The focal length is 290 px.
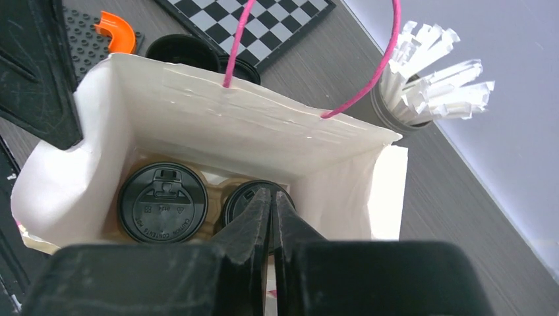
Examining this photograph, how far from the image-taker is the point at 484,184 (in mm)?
640

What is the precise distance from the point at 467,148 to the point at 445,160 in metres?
0.074

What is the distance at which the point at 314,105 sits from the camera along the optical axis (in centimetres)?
55.4

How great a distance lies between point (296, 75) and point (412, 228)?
0.370m

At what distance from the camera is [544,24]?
0.461 meters

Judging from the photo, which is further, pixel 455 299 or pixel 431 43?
pixel 431 43

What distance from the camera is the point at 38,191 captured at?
0.148m

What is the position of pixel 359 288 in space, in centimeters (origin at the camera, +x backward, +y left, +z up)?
(-3.1, -0.9, -1.4)

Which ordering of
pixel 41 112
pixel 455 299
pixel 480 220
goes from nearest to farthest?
pixel 455 299 < pixel 41 112 < pixel 480 220

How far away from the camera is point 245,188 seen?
11.94 inches

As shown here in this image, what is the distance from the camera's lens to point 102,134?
174 millimetres

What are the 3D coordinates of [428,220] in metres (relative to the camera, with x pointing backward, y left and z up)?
(-0.554, -0.299, -0.116)

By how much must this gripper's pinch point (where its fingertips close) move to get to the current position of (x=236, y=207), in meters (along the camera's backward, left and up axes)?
(-0.143, 0.037, -0.028)

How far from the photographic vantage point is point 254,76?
47.1cm

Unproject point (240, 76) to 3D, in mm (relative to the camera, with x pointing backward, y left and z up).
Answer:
(-472, 59, 141)

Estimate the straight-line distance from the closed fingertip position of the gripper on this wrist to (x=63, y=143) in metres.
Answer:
0.115

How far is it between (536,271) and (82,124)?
0.839 meters

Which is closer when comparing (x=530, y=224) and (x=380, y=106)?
(x=380, y=106)

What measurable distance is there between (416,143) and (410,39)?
301 millimetres

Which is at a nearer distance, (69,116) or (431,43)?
(69,116)

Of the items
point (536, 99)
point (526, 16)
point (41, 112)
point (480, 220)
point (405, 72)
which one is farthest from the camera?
point (480, 220)

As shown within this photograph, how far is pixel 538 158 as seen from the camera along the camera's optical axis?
556 mm

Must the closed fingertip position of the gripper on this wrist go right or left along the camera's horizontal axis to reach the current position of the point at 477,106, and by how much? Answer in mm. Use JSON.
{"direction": "right", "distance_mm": 256}

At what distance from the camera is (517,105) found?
53.9cm

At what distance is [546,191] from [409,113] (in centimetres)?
44.2

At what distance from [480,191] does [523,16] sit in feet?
1.144

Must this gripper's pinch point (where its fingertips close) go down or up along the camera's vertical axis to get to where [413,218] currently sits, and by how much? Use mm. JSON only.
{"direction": "down", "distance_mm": 91}
